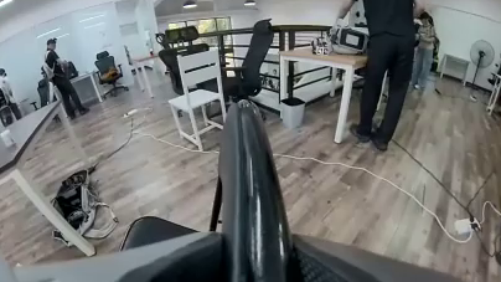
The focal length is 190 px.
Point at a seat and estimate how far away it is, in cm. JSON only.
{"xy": [201, 66], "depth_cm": 144.1}
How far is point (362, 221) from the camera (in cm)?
100.1
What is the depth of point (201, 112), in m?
2.48
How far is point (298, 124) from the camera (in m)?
1.98
